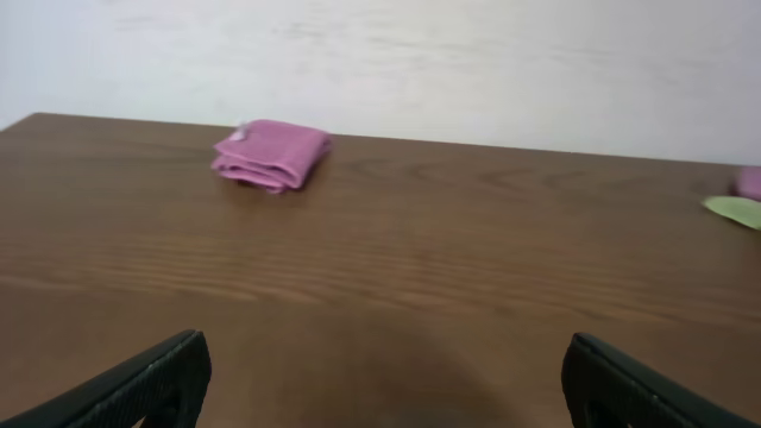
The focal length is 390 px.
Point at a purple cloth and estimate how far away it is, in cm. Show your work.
Pixel: (270, 152)
Opposite edges: (215, 145), (313, 164)
Apparent size = √((313 - 215)² + (164 - 145)²) = 100 px
True size ≈ 12.6 cm
Distance = focal length × true size / apparent size = 390 × 12.6 / 100 = 49.1 cm
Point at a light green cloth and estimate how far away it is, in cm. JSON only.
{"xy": [739, 208], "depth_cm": 52.7}
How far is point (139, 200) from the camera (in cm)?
46.9
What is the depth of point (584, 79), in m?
0.609
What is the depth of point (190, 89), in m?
0.649
